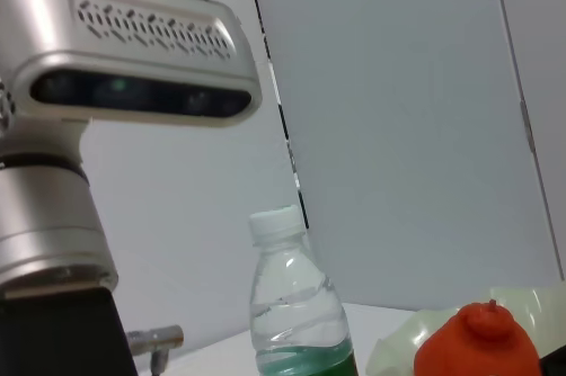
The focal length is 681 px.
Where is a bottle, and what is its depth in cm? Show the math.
Pixel: (305, 355)
Edge pixels: (251, 329), (342, 309)
Span in pixels = √((342 - 251)² + (329 - 309)²) = 93 px
Real span ≈ 5.7 cm
Depth = focal length × real span / span in pixels = 681 × 5.7 / 93 = 41.7 cm
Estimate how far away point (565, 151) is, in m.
0.604
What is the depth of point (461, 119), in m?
0.694
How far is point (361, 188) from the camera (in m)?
0.849
